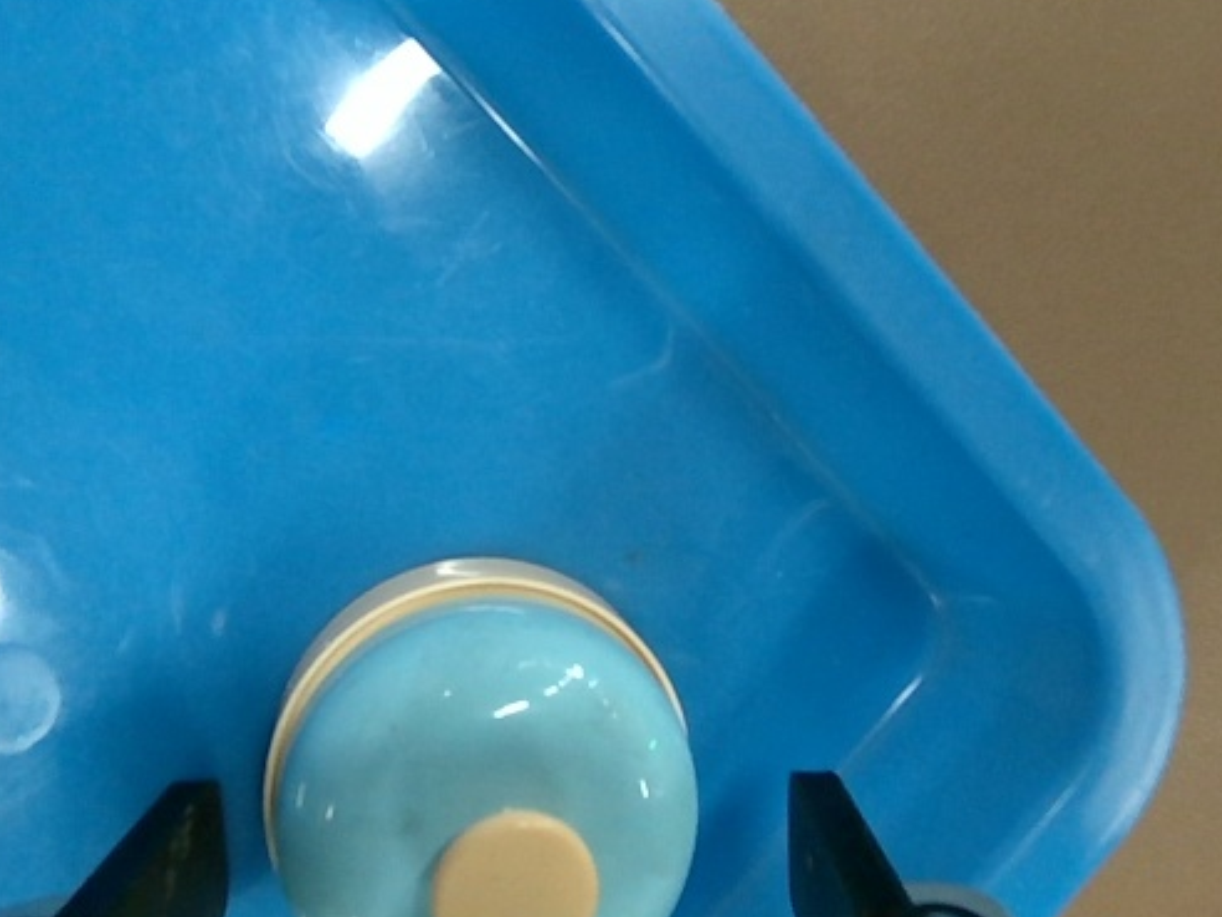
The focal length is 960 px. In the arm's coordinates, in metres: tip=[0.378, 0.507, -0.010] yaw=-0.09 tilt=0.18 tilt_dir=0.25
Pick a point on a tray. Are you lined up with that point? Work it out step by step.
Tray: at (937, 468)
Spot straight below the gripper: (506, 793)
Gap right in the picture ≈ 0.062 m
Gap up in the picture ≈ 0.057 m
Picture right, in the arm's axes = (cos(yaw), sin(yaw)) = (cos(-0.09), sin(-0.09)) = (0.996, -0.090)
Picture up, in the arm's axes = (-sin(yaw), cos(yaw)) = (0.090, 0.996)
Move = gap right * picture right + gap up * picture up = 0.062 * (0.996, -0.090) + 0.057 * (0.090, 0.996) = (0.067, 0.051) m
Target = tip + move = (0.378, 0.507) + (0.067, 0.051) = (0.445, 0.558) m
Length of the move = sqrt(0.067^2 + 0.051^2) = 0.084 m
Lined up (within 0.02 m)? 0.084 >= 0.02, so no
